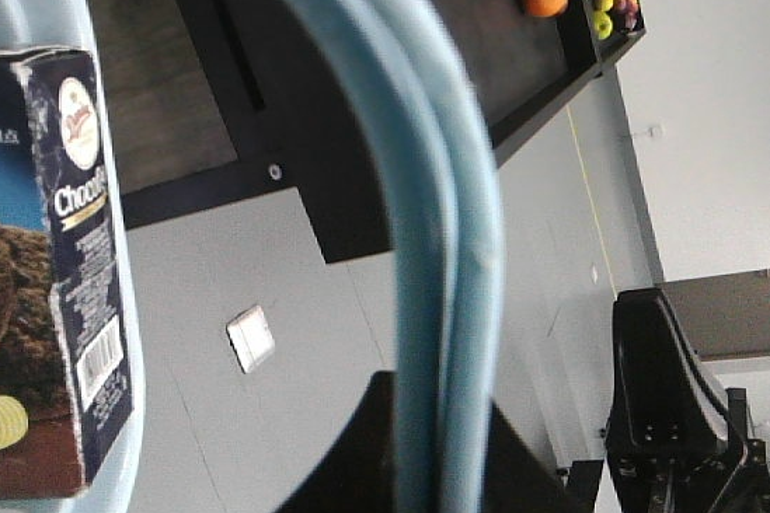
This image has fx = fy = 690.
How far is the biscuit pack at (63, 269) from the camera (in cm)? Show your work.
Real span ≈ 13.2 cm
Opposite edges: (63, 48), (63, 495)
Span in the image = 495 − 48 = 447 px
Distance from the camera = focal length × real span ÷ span in the image = 690 × 13.2 ÷ 447 = 20.4 cm
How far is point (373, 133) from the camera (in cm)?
7.8
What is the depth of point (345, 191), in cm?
62.4
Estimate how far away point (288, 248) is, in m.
1.734
